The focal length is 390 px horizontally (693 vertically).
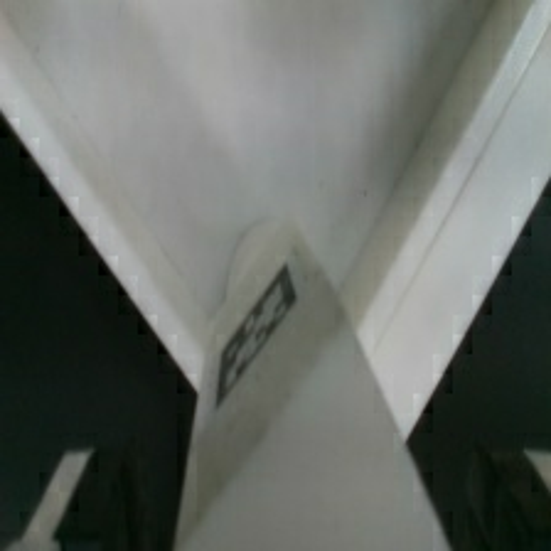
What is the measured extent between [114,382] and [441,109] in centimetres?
13.3

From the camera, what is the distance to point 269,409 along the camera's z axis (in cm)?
5.9

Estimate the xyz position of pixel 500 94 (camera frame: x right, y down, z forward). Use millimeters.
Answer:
(69, -31, 122)

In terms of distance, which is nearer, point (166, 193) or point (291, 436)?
point (291, 436)

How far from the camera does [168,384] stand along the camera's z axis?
14.6 cm

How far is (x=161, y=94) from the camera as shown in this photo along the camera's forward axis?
0.134 m

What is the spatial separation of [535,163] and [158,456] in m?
0.143

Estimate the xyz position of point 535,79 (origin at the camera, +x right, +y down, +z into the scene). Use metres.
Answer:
(0.080, -0.034, 0.122)

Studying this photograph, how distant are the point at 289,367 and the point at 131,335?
0.098 m

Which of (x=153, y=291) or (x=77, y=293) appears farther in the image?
(x=77, y=293)

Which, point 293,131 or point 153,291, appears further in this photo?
point 293,131

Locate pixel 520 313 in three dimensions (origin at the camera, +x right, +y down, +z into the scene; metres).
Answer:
(0.099, 0.010, 0.160)

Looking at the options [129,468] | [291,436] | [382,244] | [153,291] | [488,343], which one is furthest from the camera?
[488,343]

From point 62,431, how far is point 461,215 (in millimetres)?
146

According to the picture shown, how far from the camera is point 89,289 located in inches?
5.49

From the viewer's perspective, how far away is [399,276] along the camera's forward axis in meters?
0.124

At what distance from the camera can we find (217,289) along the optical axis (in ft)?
0.468

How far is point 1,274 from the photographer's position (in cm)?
13.5

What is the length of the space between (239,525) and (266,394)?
0.041 feet

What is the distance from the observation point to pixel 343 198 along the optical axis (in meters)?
0.145

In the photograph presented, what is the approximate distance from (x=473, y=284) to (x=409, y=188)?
2.8 cm

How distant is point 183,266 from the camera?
14.0 cm

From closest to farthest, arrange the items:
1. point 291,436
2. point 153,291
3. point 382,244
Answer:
point 291,436
point 153,291
point 382,244
